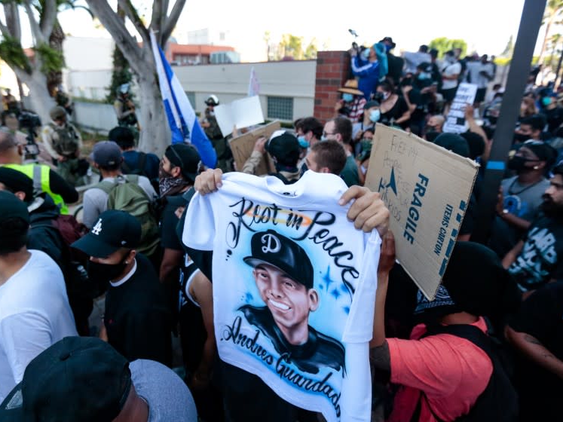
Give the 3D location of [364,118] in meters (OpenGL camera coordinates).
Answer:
(1.40, 1.57, -5.82)

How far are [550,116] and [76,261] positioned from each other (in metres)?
8.92

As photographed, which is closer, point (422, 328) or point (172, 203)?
point (422, 328)

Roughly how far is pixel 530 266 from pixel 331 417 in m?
1.84

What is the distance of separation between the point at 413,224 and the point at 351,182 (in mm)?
2050

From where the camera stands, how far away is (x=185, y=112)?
3663mm

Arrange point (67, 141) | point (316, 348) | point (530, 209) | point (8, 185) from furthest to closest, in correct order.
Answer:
point (67, 141)
point (530, 209)
point (8, 185)
point (316, 348)

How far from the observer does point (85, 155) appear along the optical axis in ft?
39.8

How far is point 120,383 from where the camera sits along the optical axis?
1039 mm

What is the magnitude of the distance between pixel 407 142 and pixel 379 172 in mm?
354

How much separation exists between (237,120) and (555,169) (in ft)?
12.2

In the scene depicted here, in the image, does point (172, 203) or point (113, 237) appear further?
point (172, 203)

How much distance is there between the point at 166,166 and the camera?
3.03 meters

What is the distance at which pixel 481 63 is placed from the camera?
35.0 ft

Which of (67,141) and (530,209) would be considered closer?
(530,209)

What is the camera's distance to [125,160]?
4.20 meters

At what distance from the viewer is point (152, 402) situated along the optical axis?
125 cm

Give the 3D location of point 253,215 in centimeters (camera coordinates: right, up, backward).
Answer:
(-12, -2, -149)

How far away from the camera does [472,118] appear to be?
15.5 ft

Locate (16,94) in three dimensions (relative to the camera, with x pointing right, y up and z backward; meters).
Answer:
(-21.59, 9.48, -26.91)

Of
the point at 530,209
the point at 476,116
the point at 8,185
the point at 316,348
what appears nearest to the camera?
the point at 316,348

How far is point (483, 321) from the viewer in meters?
1.60

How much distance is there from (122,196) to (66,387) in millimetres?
2242
